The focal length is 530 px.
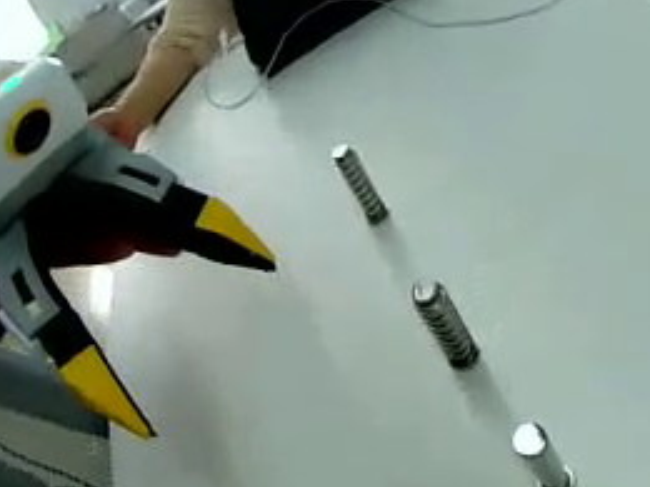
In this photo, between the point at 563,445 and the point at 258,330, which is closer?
the point at 563,445

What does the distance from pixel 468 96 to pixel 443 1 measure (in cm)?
23.4

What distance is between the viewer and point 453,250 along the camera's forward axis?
0.295m

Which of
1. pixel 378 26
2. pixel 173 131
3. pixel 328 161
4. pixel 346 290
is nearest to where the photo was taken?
pixel 346 290

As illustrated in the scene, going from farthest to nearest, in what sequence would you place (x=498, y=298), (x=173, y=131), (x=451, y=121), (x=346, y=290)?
(x=173, y=131) → (x=451, y=121) → (x=346, y=290) → (x=498, y=298)

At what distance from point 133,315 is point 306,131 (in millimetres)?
221

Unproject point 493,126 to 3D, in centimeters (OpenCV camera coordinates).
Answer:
(11.6, -8.5, 35.5)

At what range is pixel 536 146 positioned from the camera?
320 millimetres

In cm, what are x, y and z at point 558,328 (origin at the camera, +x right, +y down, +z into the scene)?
(11.0, 4.0, 22.9)

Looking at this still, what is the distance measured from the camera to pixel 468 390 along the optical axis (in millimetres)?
233

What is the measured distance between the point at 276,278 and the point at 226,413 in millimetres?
98

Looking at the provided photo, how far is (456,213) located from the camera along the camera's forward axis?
314mm

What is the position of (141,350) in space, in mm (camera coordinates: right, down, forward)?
(-149, 77, 392)

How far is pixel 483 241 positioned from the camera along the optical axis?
288 mm

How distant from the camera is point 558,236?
0.865 ft

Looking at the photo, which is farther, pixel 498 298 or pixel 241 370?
pixel 241 370

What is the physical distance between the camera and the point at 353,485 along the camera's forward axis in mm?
232

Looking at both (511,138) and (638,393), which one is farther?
(511,138)

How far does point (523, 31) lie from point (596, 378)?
35.2 cm

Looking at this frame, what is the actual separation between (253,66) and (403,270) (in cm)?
48.5

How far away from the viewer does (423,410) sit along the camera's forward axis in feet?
0.782

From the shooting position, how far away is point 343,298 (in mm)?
314

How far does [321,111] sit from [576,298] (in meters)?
0.326
